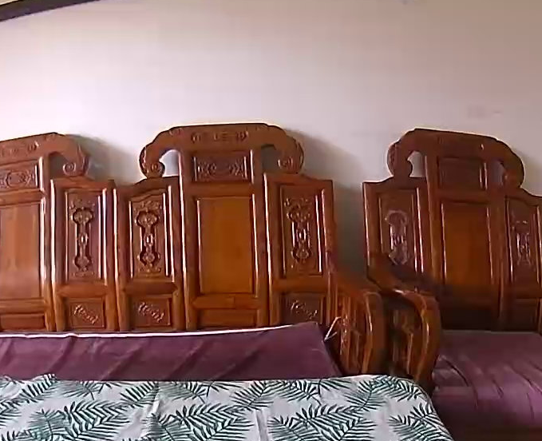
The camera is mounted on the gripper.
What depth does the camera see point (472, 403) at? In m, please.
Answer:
roughly 1.001 m
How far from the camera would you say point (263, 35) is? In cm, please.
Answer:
roughly 159.4 cm
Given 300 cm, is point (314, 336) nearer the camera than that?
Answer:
yes
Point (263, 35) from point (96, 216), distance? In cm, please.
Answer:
roughly 83.2 cm
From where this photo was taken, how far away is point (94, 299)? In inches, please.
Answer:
roughly 59.7 in
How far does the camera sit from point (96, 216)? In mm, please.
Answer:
roughly 1553 mm
